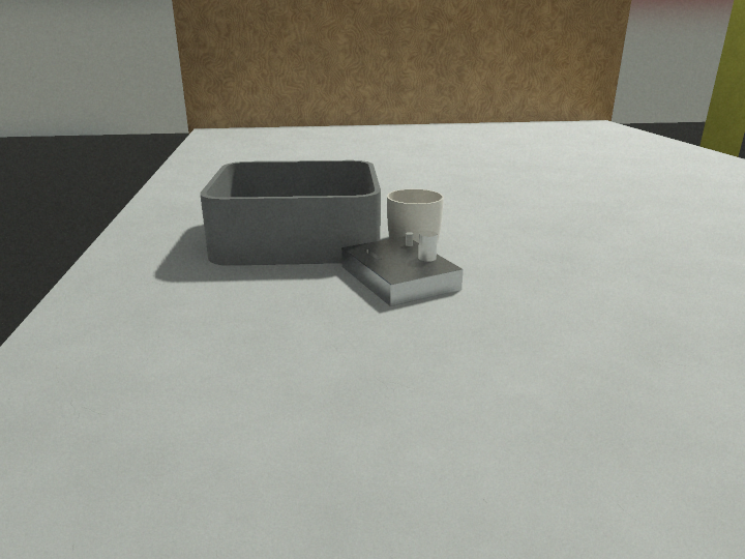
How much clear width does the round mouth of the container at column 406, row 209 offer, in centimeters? 5
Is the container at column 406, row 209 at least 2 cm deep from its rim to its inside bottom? Yep
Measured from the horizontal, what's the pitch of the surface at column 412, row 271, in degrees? 0
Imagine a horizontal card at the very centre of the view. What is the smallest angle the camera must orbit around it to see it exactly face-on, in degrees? 66
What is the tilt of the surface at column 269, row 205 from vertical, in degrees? 0
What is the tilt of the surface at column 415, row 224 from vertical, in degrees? 3
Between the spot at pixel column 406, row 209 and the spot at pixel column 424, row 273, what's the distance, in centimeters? 10
